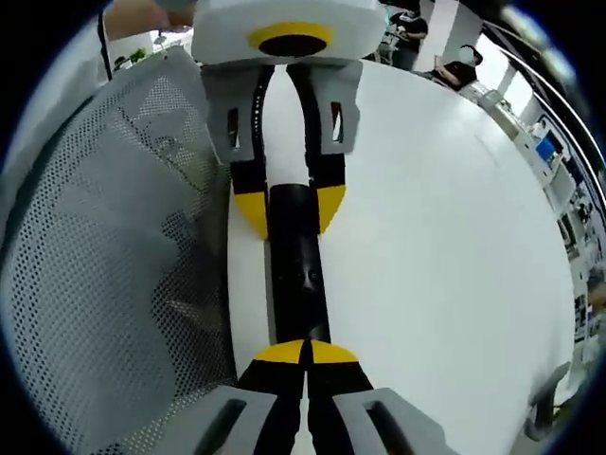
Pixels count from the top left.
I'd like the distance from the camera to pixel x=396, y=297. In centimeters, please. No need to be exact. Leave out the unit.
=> 15
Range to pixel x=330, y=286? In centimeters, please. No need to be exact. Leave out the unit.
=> 15
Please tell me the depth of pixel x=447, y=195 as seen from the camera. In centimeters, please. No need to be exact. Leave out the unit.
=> 21
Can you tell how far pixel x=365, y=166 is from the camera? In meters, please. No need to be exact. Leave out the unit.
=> 0.21
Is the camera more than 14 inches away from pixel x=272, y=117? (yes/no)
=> No.
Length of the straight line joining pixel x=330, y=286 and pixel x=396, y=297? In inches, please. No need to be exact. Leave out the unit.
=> 2
